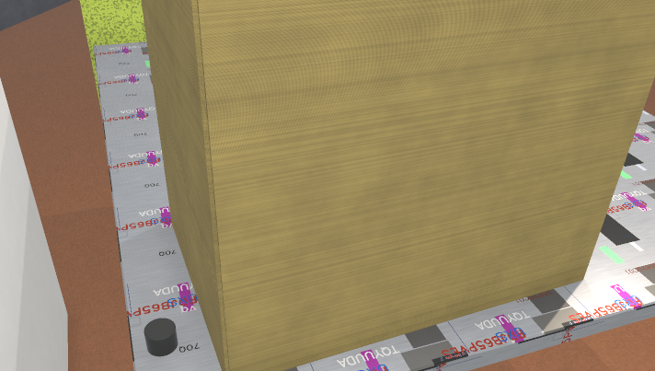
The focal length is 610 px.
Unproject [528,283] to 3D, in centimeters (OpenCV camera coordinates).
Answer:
(24.8, 12.0, 74.3)

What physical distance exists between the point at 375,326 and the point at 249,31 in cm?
36.9

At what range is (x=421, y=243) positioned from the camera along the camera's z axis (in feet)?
2.063

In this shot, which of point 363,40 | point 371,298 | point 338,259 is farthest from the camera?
point 371,298

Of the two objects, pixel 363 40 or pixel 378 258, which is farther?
pixel 378 258

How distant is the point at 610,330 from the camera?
184.5cm

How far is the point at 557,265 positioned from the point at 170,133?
49.2cm

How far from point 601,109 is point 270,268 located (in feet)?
1.241

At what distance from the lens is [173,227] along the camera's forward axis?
0.851 meters

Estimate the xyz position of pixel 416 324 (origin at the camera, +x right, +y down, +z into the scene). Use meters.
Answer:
(0.103, 0.161, 0.697)

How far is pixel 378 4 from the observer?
468 mm

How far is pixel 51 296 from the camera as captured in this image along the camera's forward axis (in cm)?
159.2

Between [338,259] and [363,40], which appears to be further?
[338,259]

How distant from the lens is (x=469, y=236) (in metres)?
0.653

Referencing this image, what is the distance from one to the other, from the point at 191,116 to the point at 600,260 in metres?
0.601

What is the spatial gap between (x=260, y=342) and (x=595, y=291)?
44.2 centimetres

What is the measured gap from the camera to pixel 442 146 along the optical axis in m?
0.570

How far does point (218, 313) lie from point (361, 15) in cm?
30.9

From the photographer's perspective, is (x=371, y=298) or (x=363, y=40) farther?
(x=371, y=298)

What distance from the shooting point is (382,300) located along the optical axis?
651 mm

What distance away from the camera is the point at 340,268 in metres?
0.601

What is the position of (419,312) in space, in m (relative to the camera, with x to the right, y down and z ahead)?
(0.105, 0.145, 0.687)

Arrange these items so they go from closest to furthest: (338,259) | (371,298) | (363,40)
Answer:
(363,40), (338,259), (371,298)
